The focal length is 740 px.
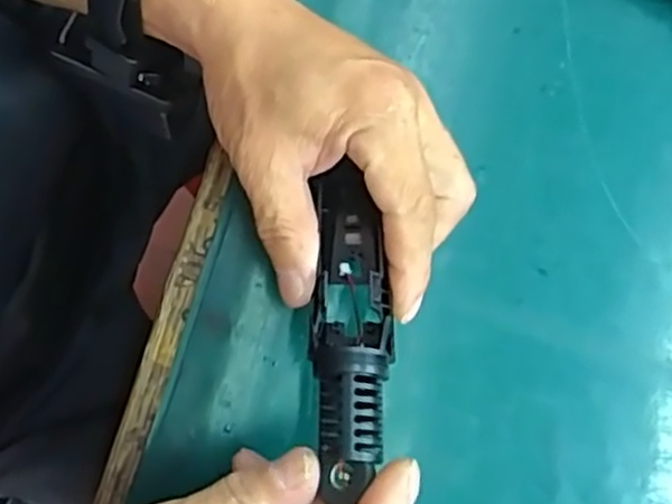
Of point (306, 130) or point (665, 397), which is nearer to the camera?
point (306, 130)

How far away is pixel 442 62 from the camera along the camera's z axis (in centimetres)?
35.2

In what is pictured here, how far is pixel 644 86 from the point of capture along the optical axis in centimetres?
36.2

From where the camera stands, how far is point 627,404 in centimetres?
34.1

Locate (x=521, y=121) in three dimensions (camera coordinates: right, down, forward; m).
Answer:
(0.085, -0.062, 0.353)

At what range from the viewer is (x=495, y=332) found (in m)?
0.34

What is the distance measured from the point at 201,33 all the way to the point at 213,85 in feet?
0.07

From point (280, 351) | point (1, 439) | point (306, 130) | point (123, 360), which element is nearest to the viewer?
point (306, 130)

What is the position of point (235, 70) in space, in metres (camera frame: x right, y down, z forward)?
(-0.039, -0.070, 0.275)

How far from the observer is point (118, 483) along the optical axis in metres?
0.32

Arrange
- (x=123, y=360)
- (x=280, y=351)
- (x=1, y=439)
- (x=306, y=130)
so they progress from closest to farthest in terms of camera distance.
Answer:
(x=306, y=130)
(x=280, y=351)
(x=1, y=439)
(x=123, y=360)

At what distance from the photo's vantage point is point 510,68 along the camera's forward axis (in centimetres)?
35.6

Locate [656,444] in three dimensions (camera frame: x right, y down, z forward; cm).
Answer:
(13.3, 7.9, 34.1)

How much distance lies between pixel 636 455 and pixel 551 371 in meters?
0.05

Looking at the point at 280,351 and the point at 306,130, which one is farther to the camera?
the point at 280,351

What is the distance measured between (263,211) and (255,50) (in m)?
0.06

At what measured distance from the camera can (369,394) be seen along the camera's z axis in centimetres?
27.4

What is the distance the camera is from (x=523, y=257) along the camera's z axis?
13.55 inches

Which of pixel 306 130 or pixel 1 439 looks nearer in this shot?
pixel 306 130

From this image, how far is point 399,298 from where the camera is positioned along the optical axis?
291 millimetres

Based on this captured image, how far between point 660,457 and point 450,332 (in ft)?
0.33

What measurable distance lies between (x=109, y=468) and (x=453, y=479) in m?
0.15
